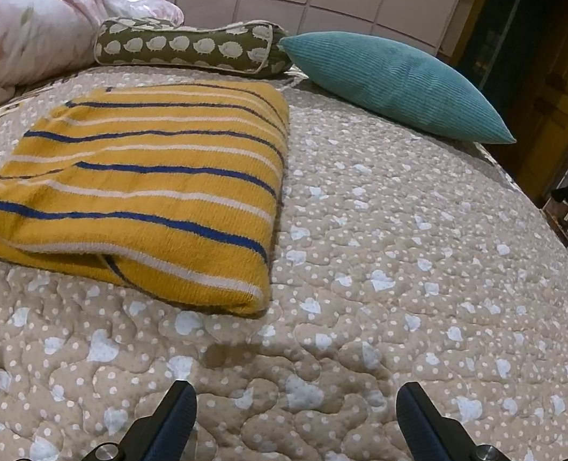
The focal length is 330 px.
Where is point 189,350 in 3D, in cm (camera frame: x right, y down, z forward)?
(-4.5, 5.5, 14.1)

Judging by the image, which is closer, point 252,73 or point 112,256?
point 112,256

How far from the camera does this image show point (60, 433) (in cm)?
9.2

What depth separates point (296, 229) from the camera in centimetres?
22.9

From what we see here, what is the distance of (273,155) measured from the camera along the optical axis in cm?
21.2

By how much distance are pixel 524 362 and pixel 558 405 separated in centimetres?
4.6

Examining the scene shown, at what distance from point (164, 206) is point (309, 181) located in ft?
0.529

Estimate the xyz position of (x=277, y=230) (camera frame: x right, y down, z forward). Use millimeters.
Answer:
(-5, 0, 225)

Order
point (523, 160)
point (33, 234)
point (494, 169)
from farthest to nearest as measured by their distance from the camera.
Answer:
point (523, 160) > point (494, 169) > point (33, 234)

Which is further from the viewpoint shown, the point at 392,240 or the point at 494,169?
the point at 494,169

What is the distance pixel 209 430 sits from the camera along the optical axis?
0.113 metres

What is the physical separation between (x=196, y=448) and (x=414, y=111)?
573 mm

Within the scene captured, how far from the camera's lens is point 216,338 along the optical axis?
15.0cm

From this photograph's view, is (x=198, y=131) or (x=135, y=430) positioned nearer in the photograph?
(x=135, y=430)

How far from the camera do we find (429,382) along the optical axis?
152mm

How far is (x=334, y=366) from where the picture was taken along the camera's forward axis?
15.0 cm

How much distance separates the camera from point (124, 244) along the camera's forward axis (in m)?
0.138

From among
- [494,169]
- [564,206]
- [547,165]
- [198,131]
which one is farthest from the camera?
[547,165]

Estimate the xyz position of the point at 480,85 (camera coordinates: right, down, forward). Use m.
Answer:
(1.937, -1.584, 2.676)

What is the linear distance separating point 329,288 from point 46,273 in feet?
0.564

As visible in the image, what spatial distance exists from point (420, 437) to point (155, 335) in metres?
0.124

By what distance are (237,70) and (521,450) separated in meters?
0.668

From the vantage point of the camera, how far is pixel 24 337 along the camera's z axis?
4.76 inches
